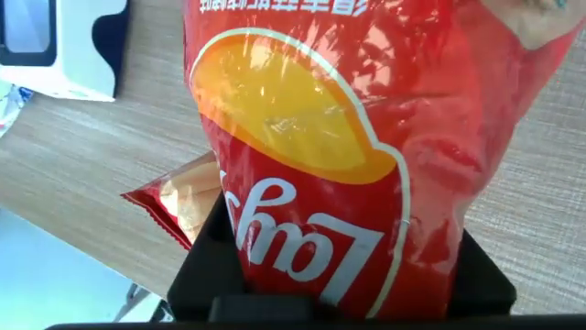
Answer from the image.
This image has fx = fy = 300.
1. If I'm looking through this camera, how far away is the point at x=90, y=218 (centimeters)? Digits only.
30
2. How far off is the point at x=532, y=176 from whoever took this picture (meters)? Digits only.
0.18
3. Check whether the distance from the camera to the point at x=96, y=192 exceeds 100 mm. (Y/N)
Y
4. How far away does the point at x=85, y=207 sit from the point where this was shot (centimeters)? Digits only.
31
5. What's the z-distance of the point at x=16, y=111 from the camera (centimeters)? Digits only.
34
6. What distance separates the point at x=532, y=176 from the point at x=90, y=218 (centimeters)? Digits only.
37
